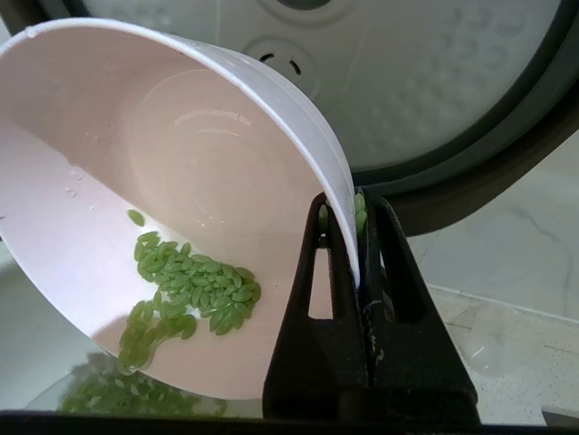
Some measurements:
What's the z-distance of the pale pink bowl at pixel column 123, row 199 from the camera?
Depth: 20.7 centimeters.
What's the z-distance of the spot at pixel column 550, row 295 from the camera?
Depth: 43.7 centimeters.
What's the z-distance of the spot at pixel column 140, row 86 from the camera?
Depth: 16.7 centimeters.
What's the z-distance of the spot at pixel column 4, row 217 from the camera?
Depth: 17.2 centimeters.
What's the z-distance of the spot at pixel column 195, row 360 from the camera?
Depth: 19.4 centimeters.
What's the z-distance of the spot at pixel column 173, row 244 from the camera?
Depth: 21.6 centimeters.
